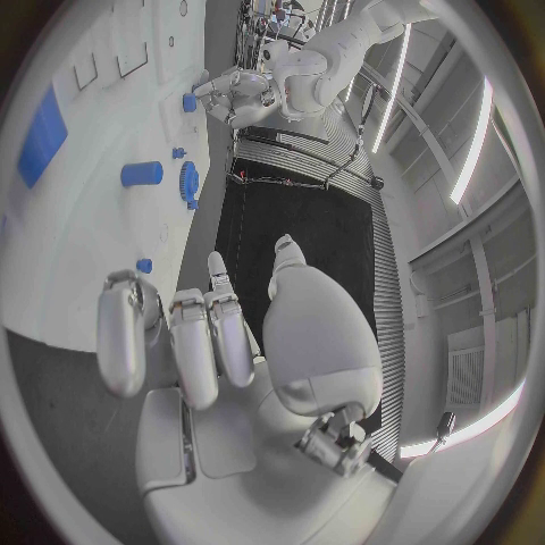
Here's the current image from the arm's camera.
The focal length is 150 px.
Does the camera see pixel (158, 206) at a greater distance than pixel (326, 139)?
No
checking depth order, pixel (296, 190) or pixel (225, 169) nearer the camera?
Pixel (225, 169)
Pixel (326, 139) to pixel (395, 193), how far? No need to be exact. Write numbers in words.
Two hundred twenty-three centimetres
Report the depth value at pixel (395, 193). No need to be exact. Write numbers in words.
One hundred eighty-one centimetres
